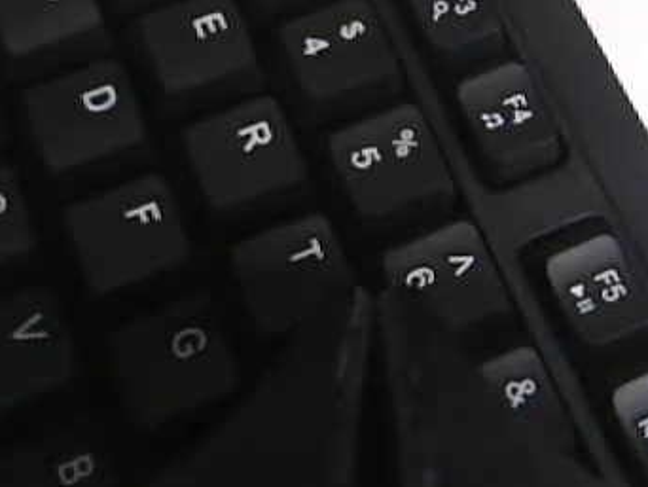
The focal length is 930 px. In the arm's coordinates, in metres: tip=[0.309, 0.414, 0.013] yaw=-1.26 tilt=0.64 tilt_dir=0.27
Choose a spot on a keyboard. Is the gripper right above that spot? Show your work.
Keyboard: pixel (165, 33)
Where the gripper would land: (368, 406)
Error right in the image ≈ -0.032 m
Error up in the image ≈ 0.055 m
Image right, in the arm's axes = (cos(yaw), sin(yaw)) = (cos(-1.26), sin(-1.26)) = (0.306, -0.952)
Image up, in the arm's axes = (-sin(yaw), cos(yaw)) = (0.952, 0.306)
Move = error right × image right + error up × image up = -0.032 × (0.306, -0.952) + 0.055 × (0.952, 0.306) = (0.043, 0.047) m
Goal = tip + move = (0.309, 0.414) + (0.043, 0.047) = (0.352, 0.461) m
Distance to move = √(0.043² + 0.047²) = 0.064 m
Lined up (within 0.02 m)? 0.064 ≥ 0.02, so no
